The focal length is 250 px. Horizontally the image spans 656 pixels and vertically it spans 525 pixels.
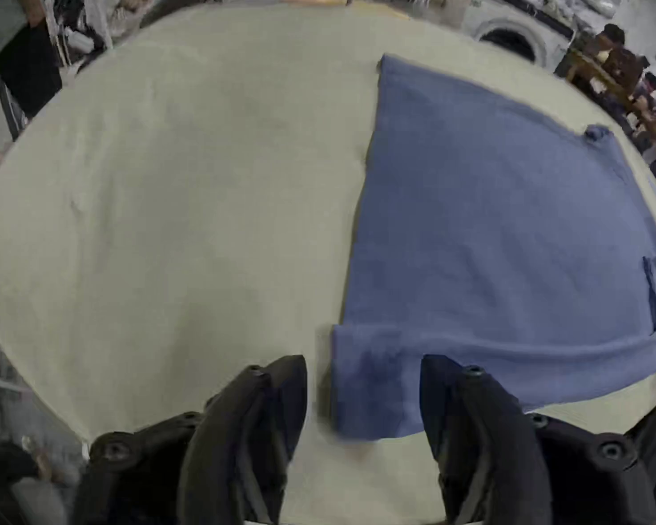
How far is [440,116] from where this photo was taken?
0.748 feet

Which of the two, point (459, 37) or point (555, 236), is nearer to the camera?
point (555, 236)

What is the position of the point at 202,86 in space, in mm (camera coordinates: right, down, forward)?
(-155, -199, 227)

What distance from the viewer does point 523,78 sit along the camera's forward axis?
38.3 centimetres

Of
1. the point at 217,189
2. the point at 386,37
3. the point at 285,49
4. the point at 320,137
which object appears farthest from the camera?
the point at 386,37

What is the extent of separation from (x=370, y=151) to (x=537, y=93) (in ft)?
1.76

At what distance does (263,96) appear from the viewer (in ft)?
0.72

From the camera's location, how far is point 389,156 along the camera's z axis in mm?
196

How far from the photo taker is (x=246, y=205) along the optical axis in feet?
0.54

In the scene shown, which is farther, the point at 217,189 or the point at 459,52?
the point at 459,52

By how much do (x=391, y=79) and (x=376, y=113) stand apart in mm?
89

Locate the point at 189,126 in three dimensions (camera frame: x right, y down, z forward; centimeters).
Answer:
(-13.6, -12.5, 19.6)

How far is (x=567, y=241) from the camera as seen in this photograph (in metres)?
0.18

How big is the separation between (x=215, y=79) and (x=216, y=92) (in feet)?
0.12

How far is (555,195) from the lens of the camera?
20.2 centimetres

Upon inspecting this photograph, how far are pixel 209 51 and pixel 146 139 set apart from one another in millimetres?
224

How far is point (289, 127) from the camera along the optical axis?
7.85 inches

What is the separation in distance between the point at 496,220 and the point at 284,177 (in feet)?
0.58

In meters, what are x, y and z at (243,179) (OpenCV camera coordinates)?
(-0.063, -0.059, 0.173)

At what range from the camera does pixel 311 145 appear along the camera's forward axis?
0.628 ft

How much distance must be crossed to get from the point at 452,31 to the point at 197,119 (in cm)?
84.4

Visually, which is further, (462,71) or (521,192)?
(462,71)

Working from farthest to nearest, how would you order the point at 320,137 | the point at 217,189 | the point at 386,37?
the point at 386,37 > the point at 320,137 > the point at 217,189
